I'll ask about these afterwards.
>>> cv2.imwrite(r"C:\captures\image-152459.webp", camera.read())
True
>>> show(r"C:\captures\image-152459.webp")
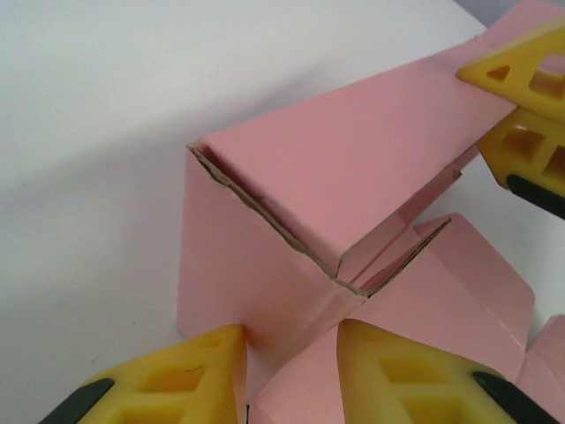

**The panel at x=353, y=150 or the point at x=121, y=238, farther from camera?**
The point at x=121, y=238.

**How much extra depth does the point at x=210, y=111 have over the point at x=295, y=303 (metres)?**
About 0.141 m.

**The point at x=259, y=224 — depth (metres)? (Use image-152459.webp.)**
About 0.069 m.

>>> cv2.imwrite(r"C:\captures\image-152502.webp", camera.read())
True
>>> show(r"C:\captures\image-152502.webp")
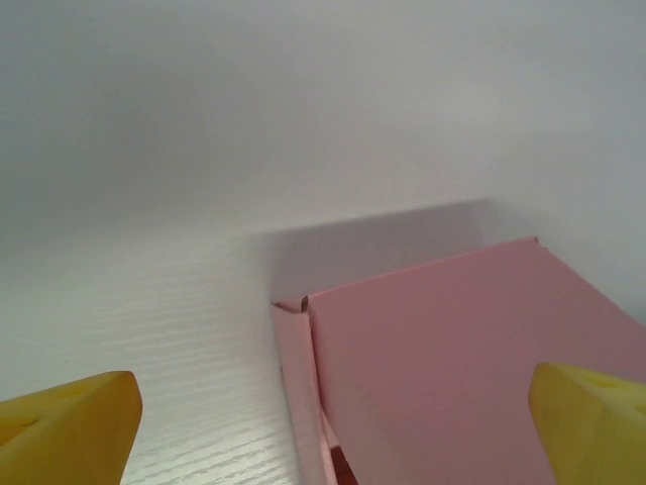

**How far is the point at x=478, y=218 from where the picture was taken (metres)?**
About 0.259 m.

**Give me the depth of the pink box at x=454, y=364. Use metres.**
About 0.149 m.

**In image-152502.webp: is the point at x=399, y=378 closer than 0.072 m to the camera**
No.

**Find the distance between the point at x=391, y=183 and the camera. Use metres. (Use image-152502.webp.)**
About 0.230 m.

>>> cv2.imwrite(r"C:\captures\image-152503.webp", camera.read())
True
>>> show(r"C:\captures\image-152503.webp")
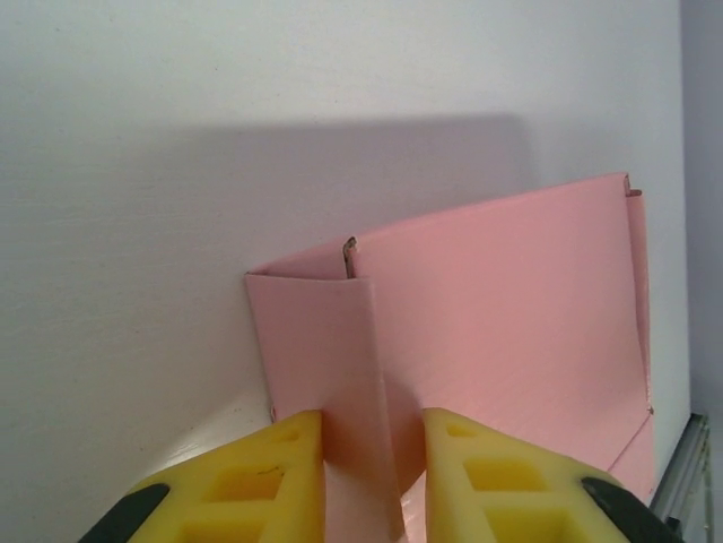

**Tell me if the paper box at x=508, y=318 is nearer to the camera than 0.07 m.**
No.

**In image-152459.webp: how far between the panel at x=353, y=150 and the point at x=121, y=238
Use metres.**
About 0.117 m.

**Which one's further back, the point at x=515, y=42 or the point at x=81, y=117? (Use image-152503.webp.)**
The point at x=515, y=42.

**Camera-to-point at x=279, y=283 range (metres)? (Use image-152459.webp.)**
About 0.072 m.

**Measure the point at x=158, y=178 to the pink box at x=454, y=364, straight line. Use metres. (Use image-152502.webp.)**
About 0.147 m.

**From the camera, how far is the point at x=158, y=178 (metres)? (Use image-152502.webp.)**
About 0.177 m.

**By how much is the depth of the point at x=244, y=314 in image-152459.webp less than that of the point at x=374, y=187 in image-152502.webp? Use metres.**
0.136 m.

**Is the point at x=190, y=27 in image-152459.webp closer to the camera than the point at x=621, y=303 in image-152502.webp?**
Yes.

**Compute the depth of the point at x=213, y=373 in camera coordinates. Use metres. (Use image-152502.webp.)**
About 0.182 m.

